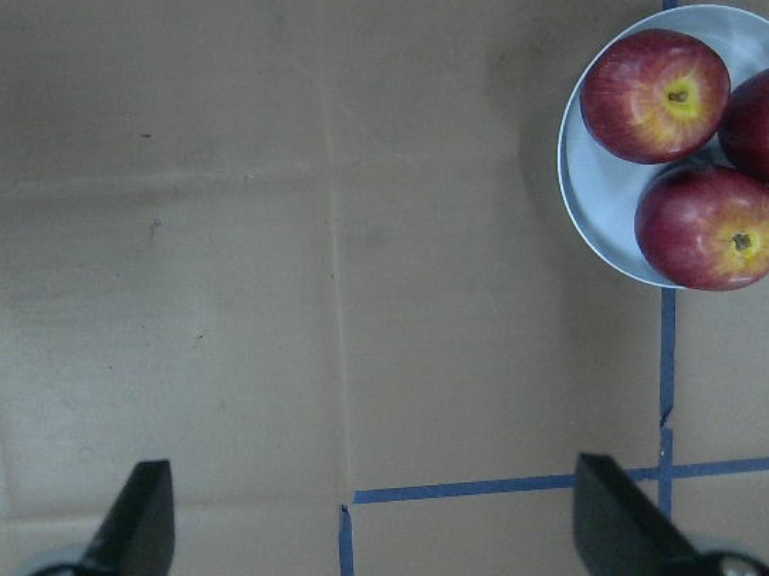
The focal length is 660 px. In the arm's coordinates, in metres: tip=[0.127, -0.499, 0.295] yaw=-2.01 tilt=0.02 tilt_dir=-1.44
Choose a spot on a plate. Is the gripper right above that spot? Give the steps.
Plate: pixel (603, 185)
Going straight down, the gripper lands at: (334, 284)
Offset right in the picture ≈ 0.182 m
Offset up in the picture ≈ 0.064 m
Picture right, in the arm's axes = (cos(yaw), sin(yaw)) = (cos(-2.01), sin(-2.01)) = (-0.425, -0.905)
Picture up, in the arm's axes = (-sin(yaw), cos(yaw)) = (0.905, -0.425)
Move = offset right × picture right + offset up × picture up = 0.182 × (-0.425, -0.905) + 0.064 × (0.905, -0.425) = (-0.019, -0.192) m
New position = tip + move = (0.127, -0.499) + (-0.019, -0.192) = (0.108, -0.691) m
Length of the move = √((-0.019)² + (-0.192)²) = 0.193 m
Lined up (within 0.02 m)? 0.193 ≥ 0.02, so no
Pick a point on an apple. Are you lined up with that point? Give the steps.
Apple: pixel (656, 92)
Going straight down, the gripper lands at: (334, 284)
Offset right in the picture ≈ 0.181 m
Offset up in the picture ≈ 0.117 m
Picture right, in the arm's axes = (cos(yaw), sin(yaw)) = (cos(-2.01), sin(-2.01)) = (-0.425, -0.905)
Picture up, in the arm's axes = (-sin(yaw), cos(yaw)) = (0.905, -0.425)
Move = offset right × picture right + offset up × picture up = 0.181 × (-0.425, -0.905) + 0.117 × (0.905, -0.425) = (0.029, -0.214) m
New position = tip + move = (0.127, -0.499) + (0.029, -0.214) = (0.156, -0.713) m
Length of the move = √(0.029² + (-0.214)²) = 0.216 m
Lined up (within 0.02 m)? 0.216 ≥ 0.02, so no
